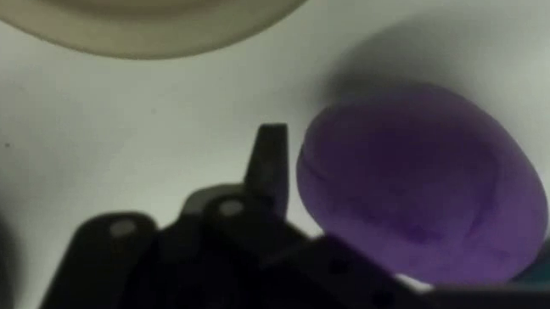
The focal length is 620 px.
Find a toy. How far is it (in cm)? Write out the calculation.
Pixel: (421, 185)
Edge pixels: (317, 116), (536, 253)
Apparent size = √((536 - 317)² + (253 - 116)²) = 258 px
True size ≈ 8.1 cm
Distance from the camera = focal length × true size / apparent size = 620 × 8.1 / 258 = 19.5 cm
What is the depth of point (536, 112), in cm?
23.8
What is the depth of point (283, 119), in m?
0.24
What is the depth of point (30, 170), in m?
0.25
